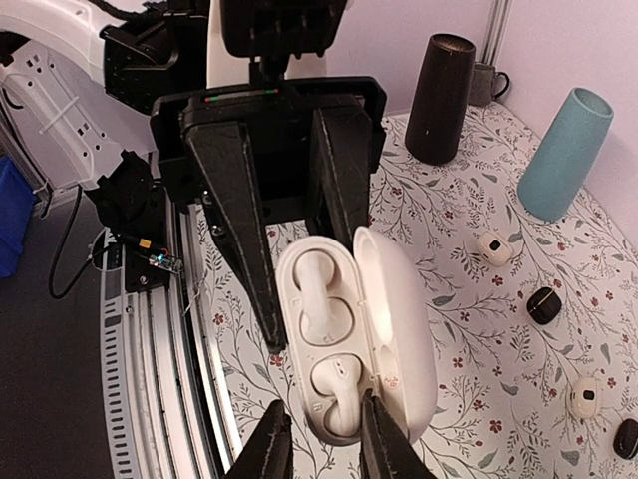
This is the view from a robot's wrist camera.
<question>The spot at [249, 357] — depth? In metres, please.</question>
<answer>about 0.380m</answer>
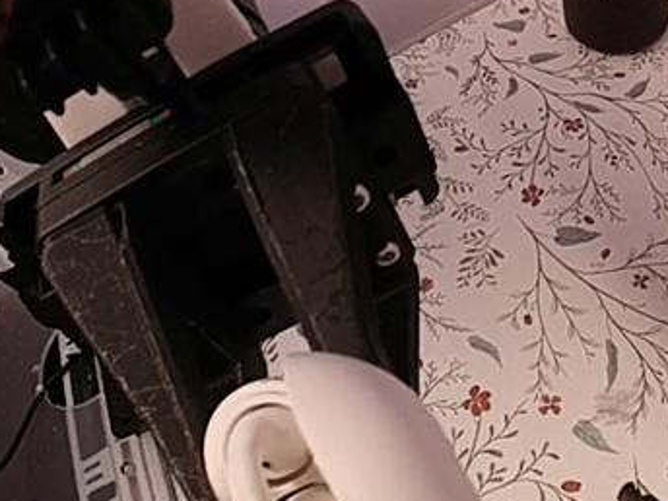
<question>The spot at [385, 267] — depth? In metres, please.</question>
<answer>about 0.146m</answer>
